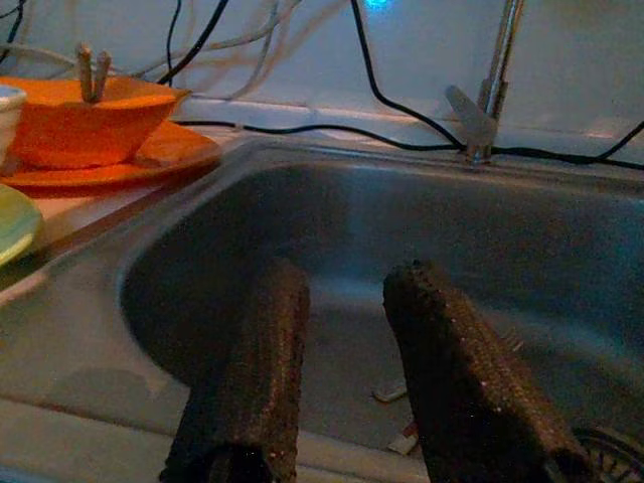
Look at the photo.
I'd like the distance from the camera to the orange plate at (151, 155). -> The depth is 35cm.
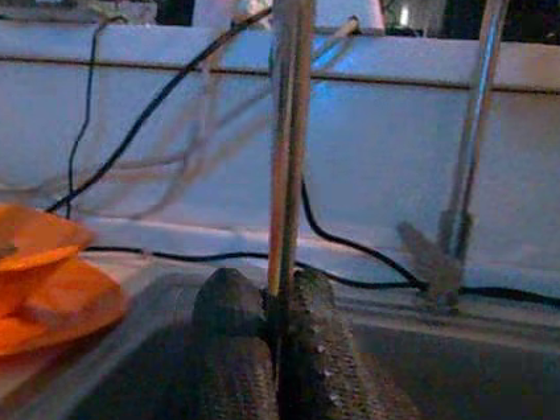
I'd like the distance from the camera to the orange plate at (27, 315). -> The depth is 35cm.
